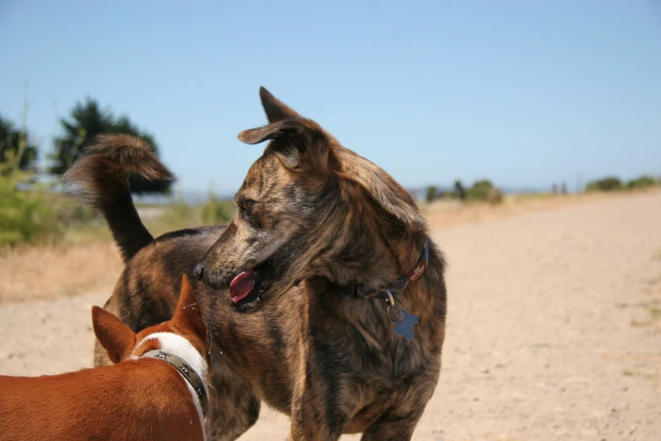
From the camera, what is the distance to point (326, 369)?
311 centimetres

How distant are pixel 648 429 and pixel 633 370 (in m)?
1.46

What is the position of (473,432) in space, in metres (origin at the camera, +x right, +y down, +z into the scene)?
(1.03, 1.53, 4.63)

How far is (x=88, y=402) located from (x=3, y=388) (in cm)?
33

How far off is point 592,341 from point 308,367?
4.88 metres

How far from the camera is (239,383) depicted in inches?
159

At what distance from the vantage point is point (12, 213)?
1095 cm

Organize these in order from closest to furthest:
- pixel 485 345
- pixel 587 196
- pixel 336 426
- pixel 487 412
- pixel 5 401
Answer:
1. pixel 5 401
2. pixel 336 426
3. pixel 487 412
4. pixel 485 345
5. pixel 587 196

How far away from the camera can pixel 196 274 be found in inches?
127

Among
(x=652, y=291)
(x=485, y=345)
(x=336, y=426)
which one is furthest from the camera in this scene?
(x=652, y=291)

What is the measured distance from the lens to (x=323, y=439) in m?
3.04

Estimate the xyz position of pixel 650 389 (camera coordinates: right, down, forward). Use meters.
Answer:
(2.66, 1.41, 5.32)

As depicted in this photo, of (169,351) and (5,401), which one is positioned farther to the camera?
(169,351)

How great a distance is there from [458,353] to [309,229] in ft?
13.9

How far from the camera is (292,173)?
3074 millimetres

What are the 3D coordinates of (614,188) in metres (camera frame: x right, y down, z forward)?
(20.18, -2.25, 45.44)

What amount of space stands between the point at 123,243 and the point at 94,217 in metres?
10.9

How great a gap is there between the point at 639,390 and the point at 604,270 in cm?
623

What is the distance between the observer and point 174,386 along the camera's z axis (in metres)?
2.93

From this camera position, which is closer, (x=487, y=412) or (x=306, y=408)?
(x=306, y=408)

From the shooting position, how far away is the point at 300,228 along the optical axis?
10.0 feet

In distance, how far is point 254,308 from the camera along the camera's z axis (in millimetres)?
3094

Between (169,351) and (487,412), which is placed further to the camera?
(487,412)
